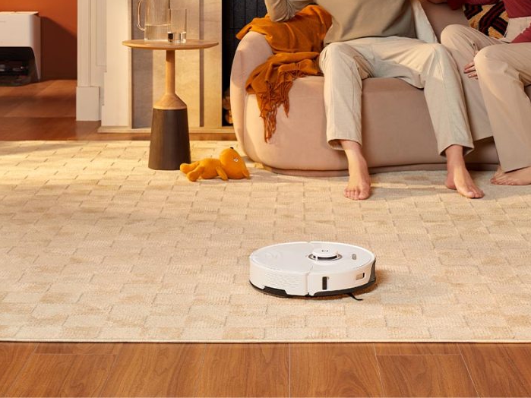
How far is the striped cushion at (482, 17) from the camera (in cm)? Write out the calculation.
Opposite edges: (466, 18), (508, 18)
Actual size: about 18.9 cm
Size in the image = 508 - 466 = 42 px
Focal length: about 980 px
Depth = focal length * actual size / size in the image = 980 * 18.9 / 42 = 441.0 cm
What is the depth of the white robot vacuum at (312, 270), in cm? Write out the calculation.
Opposite edges: (249, 266), (375, 271)
Actual size: about 31.0 cm
Size in the image = sqrt((375 - 249)^2 + (271 - 266)^2) = 126 px
Depth = focal length * actual size / size in the image = 980 * 31.0 / 126 = 241.1 cm
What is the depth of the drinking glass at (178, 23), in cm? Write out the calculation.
Opposite edges: (180, 9), (179, 42)
Actual size: about 17.7 cm
Size in the image = sqrt((180 - 179)^2 + (42 - 9)^2) = 33 px
Depth = focal length * actual size / size in the image = 980 * 17.7 / 33 = 525.6 cm
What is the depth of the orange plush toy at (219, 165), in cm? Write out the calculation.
Opposite edges: (179, 168), (246, 165)
Actual size: about 26.6 cm
Size in the image = sqrt((246 - 179)^2 + (168 - 165)^2) = 67 px
Depth = focal length * actual size / size in the image = 980 * 26.6 / 67 = 389.1 cm
